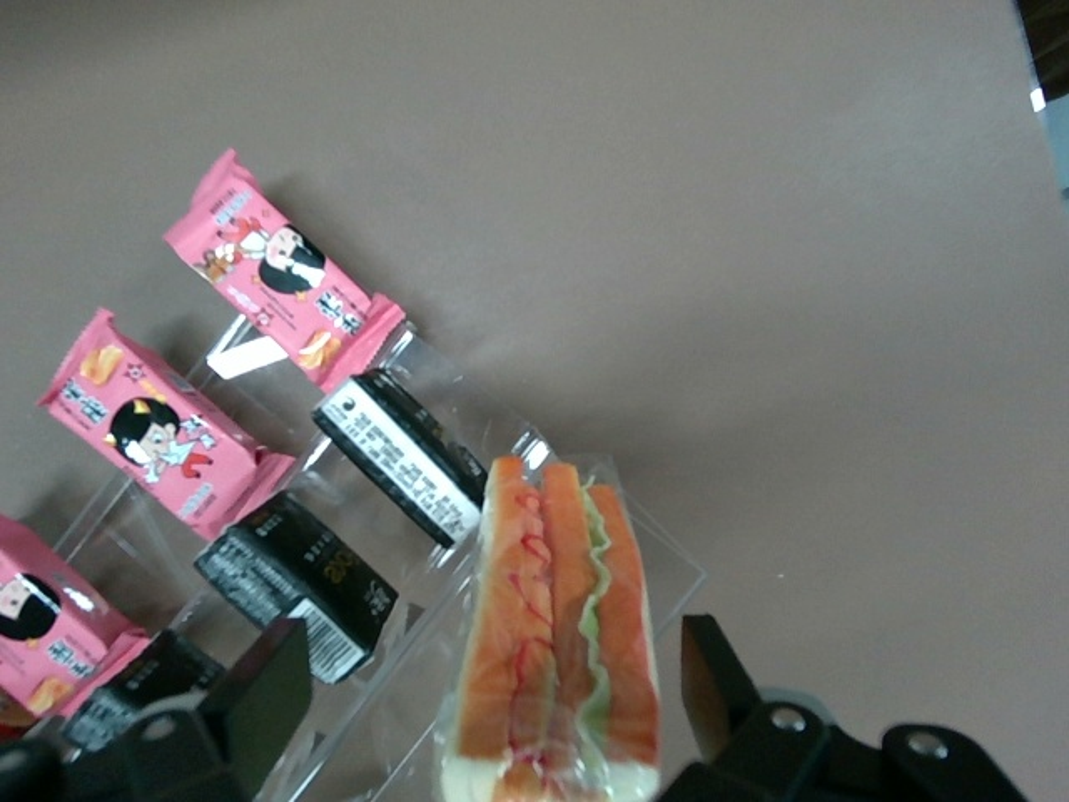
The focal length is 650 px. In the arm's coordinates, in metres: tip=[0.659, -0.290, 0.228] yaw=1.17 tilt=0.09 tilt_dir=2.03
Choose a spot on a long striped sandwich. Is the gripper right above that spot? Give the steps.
Long striped sandwich: pixel (558, 705)
Going straight down, the gripper lands at: (502, 598)
Error right in the picture ≈ 0.013 m
Error up in the picture ≈ -0.017 m
Picture right, in the arm's axes = (cos(yaw), sin(yaw)) = (cos(1.17), sin(1.17)) = (0.390, 0.921)
Picture up, in the arm's axes = (-sin(yaw), cos(yaw)) = (-0.921, 0.390)
Move = error right × picture right + error up × picture up = 0.013 × (0.390, 0.921) + (-0.017) × (-0.921, 0.390) = (0.021, 0.005) m
Target = tip + move = (0.659, -0.290) + (0.021, 0.005) = (0.680, -0.285) m
Distance to move = √(0.021² + 0.005²) = 0.022 m
Lined up (within 0.02 m)? 0.022 ≥ 0.02, so no
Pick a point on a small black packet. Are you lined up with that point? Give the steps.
Small black packet: pixel (276, 563)
Going straight down, the gripper lands at: (502, 598)
Error right in the picture ≈ -0.086 m
Error up in the picture ≈ -0.010 m (measured parallel to the ground, though from here the point appears above the landing spot)
Picture right, in the arm's axes = (cos(yaw), sin(yaw)) = (cos(1.17), sin(1.17)) = (0.390, 0.921)
Picture up, in the arm's axes = (-sin(yaw), cos(yaw)) = (-0.921, 0.390)
Move = error right × picture right + error up × picture up = -0.086 × (0.390, 0.921) + (-0.010) × (-0.921, 0.390) = (-0.024, -0.083) m
Target = tip + move = (0.659, -0.290) + (-0.024, -0.083) = (0.635, -0.373) m
Distance to move = √((-0.024)² + (-0.083)²) = 0.086 m
Lined up (within 0.02 m)? 0.086 ≥ 0.02, so no
